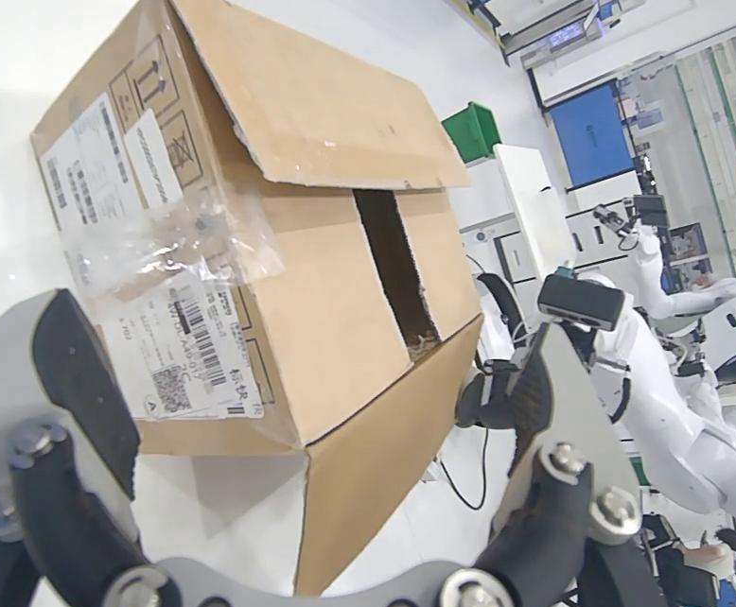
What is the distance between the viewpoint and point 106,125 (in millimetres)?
221

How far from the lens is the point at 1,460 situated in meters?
0.072

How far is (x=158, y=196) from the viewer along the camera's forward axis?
0.215m

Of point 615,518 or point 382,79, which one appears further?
point 382,79

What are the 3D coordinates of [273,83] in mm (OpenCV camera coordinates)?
(-50, -119, 236)

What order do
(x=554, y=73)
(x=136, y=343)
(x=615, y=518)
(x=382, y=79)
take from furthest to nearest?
(x=554, y=73)
(x=382, y=79)
(x=136, y=343)
(x=615, y=518)

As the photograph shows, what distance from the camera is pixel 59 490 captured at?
0.216ft

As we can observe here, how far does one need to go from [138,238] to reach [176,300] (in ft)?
0.136

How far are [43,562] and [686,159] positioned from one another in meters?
6.812

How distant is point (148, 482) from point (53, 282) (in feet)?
0.499

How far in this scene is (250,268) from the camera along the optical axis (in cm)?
20.3

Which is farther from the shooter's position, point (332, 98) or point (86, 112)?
point (332, 98)

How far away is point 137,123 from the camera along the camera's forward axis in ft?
0.687

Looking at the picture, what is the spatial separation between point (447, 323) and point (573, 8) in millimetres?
5779

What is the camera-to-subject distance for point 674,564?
156.73 inches

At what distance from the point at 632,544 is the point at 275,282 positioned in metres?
0.168

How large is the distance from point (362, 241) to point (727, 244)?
6.676m

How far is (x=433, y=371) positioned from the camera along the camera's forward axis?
331 millimetres

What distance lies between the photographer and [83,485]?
2.76 inches

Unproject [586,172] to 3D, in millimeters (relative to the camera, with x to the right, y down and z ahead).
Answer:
(2719, -1649, 5996)

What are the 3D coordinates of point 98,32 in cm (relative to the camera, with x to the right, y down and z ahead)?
(-21.1, -21.5, 32.3)

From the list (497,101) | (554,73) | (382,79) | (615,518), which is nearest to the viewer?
(615,518)

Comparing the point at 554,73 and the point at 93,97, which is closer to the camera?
the point at 93,97
